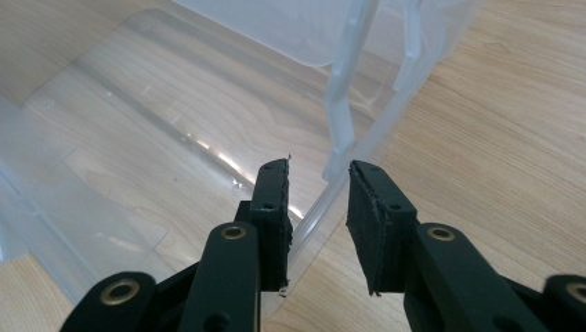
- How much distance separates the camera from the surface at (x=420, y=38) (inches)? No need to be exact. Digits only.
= 10
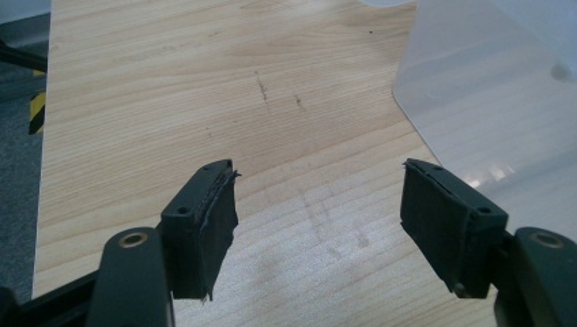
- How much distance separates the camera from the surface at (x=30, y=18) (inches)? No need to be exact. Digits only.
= 46
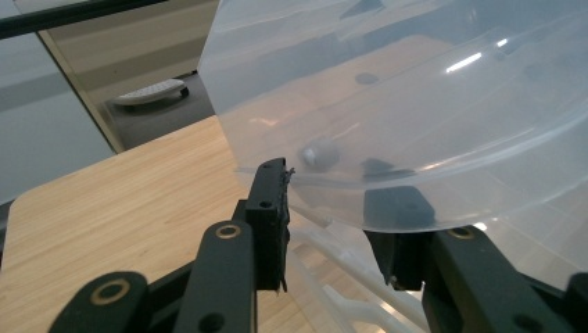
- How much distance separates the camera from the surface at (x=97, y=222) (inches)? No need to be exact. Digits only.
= 14
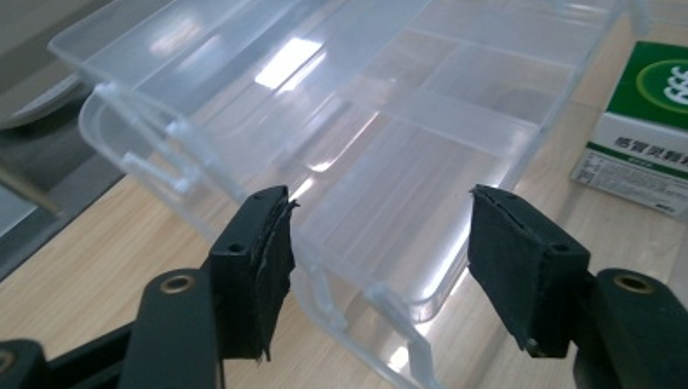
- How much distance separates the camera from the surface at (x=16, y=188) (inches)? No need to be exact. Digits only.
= 45
